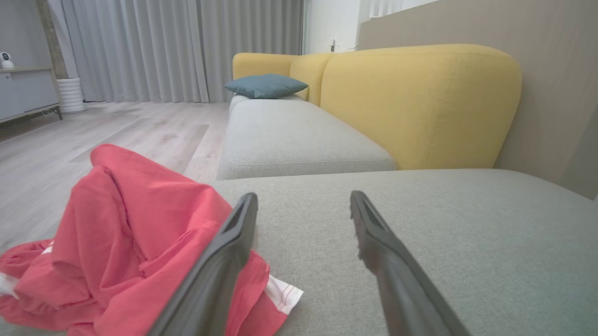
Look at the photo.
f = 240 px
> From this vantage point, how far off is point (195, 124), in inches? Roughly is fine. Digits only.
91
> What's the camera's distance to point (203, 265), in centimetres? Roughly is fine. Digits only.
7
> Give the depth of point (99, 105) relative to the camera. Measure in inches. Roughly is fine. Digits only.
119
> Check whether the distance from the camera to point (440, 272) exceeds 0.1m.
Yep.
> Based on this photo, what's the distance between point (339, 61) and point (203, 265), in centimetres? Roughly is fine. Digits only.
147
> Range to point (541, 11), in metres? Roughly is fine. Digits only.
0.64
